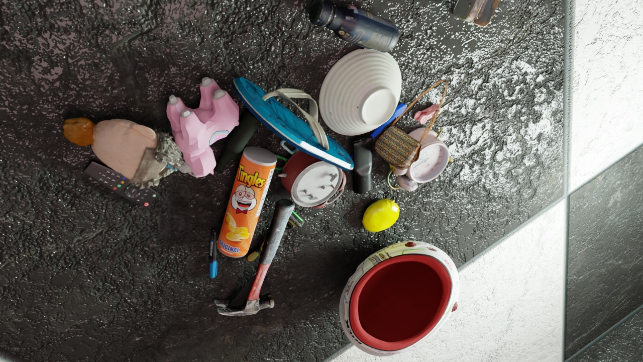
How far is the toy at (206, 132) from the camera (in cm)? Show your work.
Edges: (204, 77), (203, 176)
True size across the view: about 16.0 cm
Size in pixels = sqrt((204 - 203)^2 + (176 - 77)^2) = 99 px
Focal length: about 460 px
Depth = focal length * true size / size in pixels = 460 * 16.0 / 99 = 74.3 cm
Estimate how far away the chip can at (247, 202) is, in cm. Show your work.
Edges: (261, 147), (230, 257)
True size across the view: about 21.4 cm
Size in pixels = sqrt((261 - 230)^2 + (257 - 147)^2) = 114 px
Depth = focal length * true size / size in pixels = 460 * 21.4 / 114 = 86.4 cm
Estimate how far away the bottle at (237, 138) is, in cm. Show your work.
Edges: (253, 115), (215, 172)
True size across the view: about 11.9 cm
Size in pixels = sqrt((253 - 215)^2 + (172 - 115)^2) = 69 px
Depth = focal length * true size / size in pixels = 460 * 11.9 / 69 = 79.3 cm
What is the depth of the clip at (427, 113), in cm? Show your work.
Edges: (419, 122), (437, 104)
True size across the view: about 5.3 cm
Size in pixels = sqrt((437 - 419)^2 + (122 - 104)^2) = 25 px
Depth = focal length * true size / size in pixels = 460 * 5.3 / 25 = 97.5 cm
